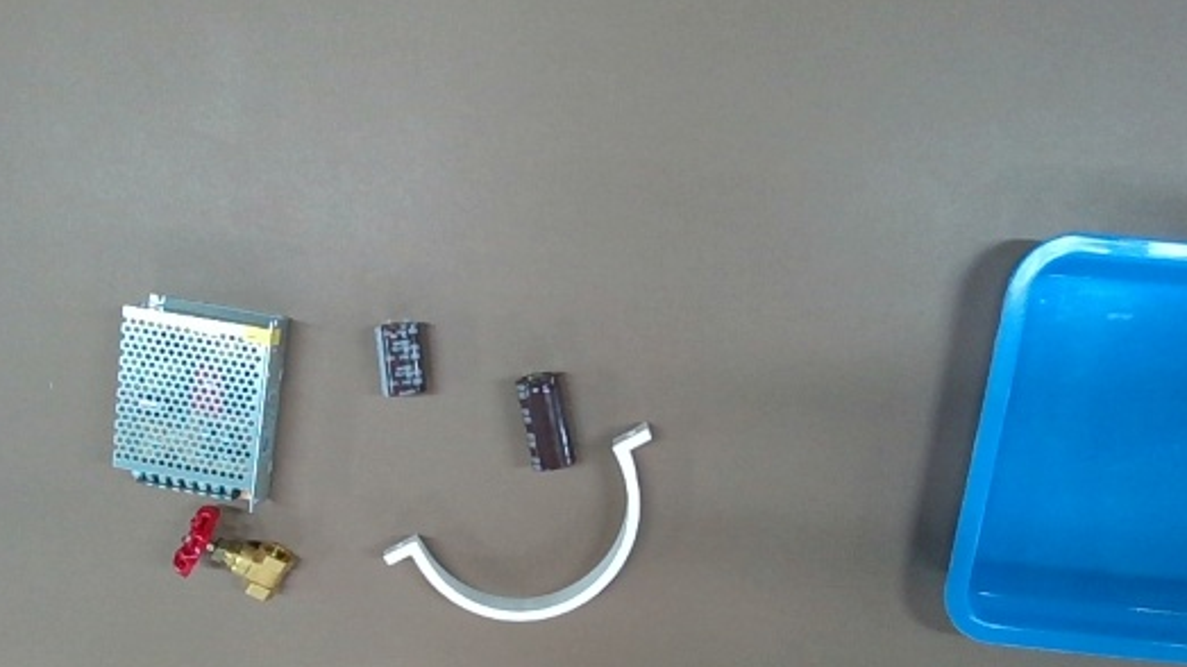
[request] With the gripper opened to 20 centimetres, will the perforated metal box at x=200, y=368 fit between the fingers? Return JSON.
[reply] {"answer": true}
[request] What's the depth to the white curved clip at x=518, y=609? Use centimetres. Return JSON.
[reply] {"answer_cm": 61.0}
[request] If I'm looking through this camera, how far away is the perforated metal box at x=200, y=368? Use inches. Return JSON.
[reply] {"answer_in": 22.5}
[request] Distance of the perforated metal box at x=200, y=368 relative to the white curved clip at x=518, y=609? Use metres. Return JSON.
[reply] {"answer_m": 0.267}
